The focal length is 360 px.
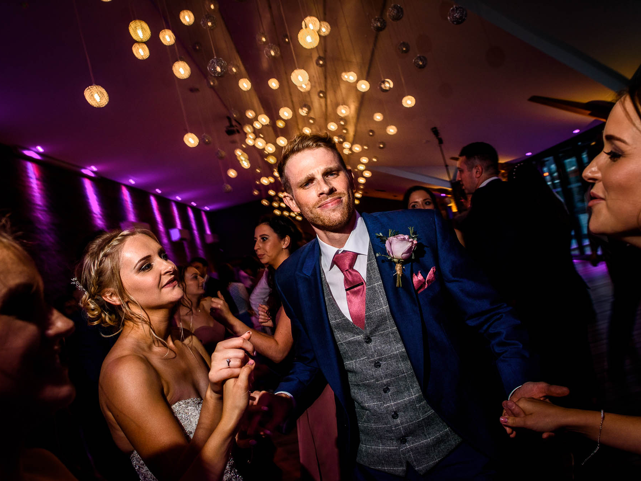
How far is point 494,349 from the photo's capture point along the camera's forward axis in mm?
1405

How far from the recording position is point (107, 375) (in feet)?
4.98

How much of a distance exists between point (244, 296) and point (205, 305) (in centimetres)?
103

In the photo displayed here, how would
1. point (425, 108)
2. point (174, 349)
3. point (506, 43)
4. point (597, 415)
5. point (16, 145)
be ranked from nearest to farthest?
1. point (597, 415)
2. point (174, 349)
3. point (506, 43)
4. point (16, 145)
5. point (425, 108)

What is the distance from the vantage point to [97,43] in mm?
4773

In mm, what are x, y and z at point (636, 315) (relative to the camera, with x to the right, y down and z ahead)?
(4888, 1154, 5399)

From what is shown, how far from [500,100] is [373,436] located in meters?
8.42

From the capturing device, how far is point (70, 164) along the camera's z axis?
835 centimetres

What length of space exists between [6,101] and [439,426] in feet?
22.5

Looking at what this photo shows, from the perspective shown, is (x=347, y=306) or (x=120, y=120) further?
(x=120, y=120)

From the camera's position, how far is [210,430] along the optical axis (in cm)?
128

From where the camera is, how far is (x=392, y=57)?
6.68 metres

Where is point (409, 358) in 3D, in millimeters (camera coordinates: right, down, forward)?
(369, 487, 1479)

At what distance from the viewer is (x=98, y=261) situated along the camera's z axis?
184 cm

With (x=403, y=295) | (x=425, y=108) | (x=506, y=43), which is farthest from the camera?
(x=425, y=108)

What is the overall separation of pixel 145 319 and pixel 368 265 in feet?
3.65

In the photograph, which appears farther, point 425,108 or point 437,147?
point 437,147

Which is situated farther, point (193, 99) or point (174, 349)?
point (193, 99)

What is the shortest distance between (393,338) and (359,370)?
0.70 ft

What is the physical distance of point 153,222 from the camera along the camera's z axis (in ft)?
40.7

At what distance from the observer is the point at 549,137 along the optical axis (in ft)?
34.8

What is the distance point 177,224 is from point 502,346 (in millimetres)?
14378

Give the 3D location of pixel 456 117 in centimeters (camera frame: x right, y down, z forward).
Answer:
(342, -308, 895)
